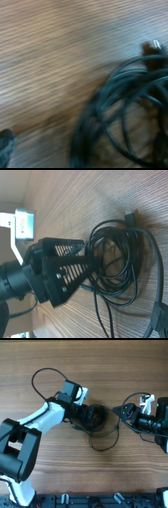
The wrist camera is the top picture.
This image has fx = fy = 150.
Is the gripper lined up with the silver-tipped plug seen at 157,45 to within 3 cm? (yes/no)
no

how far do I still have to push forward to be even with the silver-tipped plug seen at 157,45
Measure in cm. Round it.
approximately 6 cm

Horizontal alignment with the coil seen at 150,107 requires moving which way, left or right?
right

Project the fingertip-to-coil seen at 150,107 vector onto the approach axis: how long is it? Measure in cm. Round it.
approximately 4 cm

